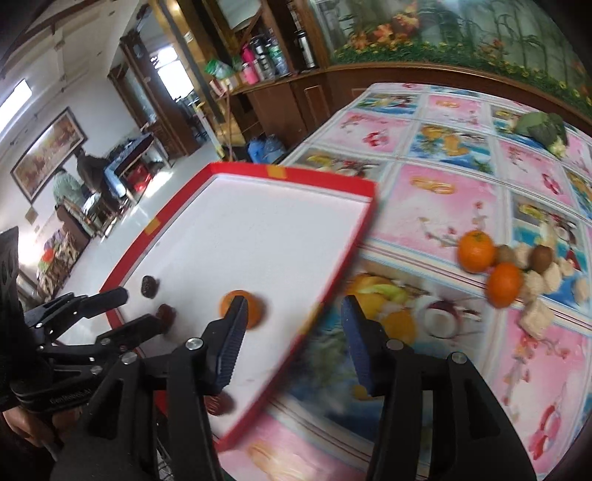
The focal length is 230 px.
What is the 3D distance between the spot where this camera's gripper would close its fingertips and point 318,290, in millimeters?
52

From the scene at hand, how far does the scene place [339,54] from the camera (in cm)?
99.3

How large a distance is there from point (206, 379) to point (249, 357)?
0.328 ft

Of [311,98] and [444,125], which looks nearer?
[444,125]

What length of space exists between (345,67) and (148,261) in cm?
136.1

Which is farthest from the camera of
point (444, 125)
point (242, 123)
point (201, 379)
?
point (242, 123)

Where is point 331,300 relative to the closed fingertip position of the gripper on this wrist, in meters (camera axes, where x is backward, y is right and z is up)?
(-0.042, 0.028, -0.007)

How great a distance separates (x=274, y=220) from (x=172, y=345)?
164mm

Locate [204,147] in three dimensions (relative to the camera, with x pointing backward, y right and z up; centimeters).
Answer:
(-317.8, -139.5, 152.4)

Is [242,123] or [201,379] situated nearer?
[201,379]

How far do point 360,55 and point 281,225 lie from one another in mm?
1321

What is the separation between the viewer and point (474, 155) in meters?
0.220

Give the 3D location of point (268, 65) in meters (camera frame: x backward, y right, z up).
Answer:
(-1.300, -0.186, 1.321)

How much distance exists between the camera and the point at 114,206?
2.684 m

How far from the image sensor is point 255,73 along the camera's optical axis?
4.367ft

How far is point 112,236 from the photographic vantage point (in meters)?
2.468

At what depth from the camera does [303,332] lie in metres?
0.136

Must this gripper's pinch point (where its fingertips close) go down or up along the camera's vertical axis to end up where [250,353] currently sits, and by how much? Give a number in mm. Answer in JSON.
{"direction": "down", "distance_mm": 47}

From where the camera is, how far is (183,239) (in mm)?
266

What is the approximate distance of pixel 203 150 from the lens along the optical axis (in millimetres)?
3084

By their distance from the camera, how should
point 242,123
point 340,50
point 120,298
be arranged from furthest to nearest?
point 242,123
point 340,50
point 120,298

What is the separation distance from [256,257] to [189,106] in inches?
164.42

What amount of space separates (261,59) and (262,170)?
1.639 meters

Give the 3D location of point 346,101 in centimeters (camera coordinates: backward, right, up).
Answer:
(-120.4, 33.3, 89.5)

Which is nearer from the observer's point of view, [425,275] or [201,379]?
[201,379]

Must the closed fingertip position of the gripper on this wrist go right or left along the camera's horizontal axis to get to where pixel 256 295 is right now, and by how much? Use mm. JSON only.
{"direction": "left", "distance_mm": 32}

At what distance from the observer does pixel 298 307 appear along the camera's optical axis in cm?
17.3
